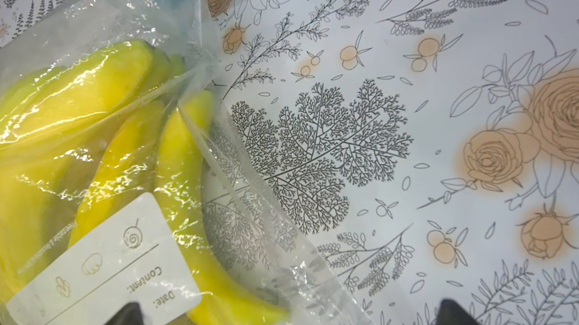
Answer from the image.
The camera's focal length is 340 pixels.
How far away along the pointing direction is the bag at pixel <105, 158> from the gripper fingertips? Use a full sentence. Counting only the direction the gripper points, the bag at pixel <105, 158> is ahead of the jaw tips by 97 mm.
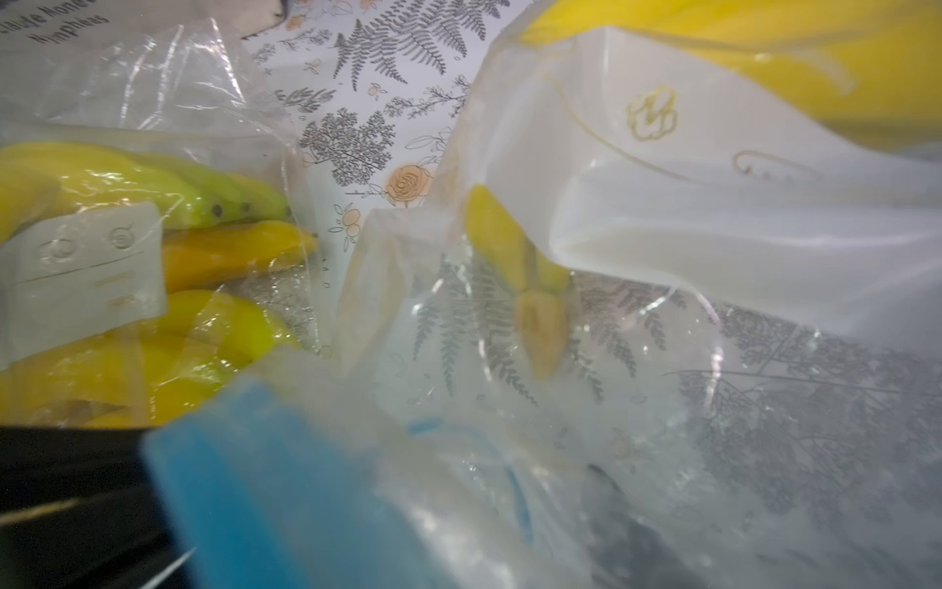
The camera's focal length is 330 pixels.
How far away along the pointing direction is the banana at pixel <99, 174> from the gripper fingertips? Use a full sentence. Counting only the direction the gripper points, the banana at pixel <99, 174> is ahead of the jaw tips by 96 mm.
